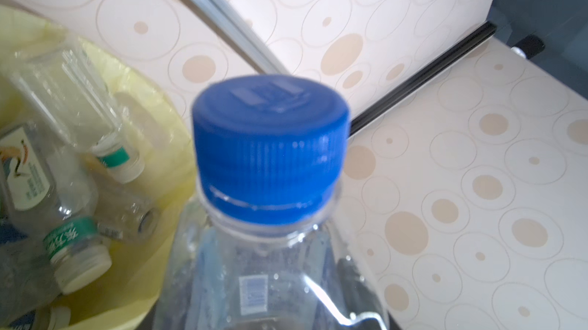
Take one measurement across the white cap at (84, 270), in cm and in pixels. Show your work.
True span ≈ 3.0 cm
Edge pixels: (75, 253), (91, 282)
Span in pixels = sqrt((91 - 75)^2 + (282 - 253)^2) = 33 px
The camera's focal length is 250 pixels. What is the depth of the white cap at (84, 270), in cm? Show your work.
Depth = focal length * true span / span in pixels = 250 * 3.0 / 33 = 22.7 cm
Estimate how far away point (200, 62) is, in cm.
42.5
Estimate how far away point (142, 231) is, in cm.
28.2
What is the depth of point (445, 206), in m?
0.65
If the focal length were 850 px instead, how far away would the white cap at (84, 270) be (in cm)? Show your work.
Depth = focal length * true span / span in pixels = 850 * 3.0 / 33 = 77.3 cm
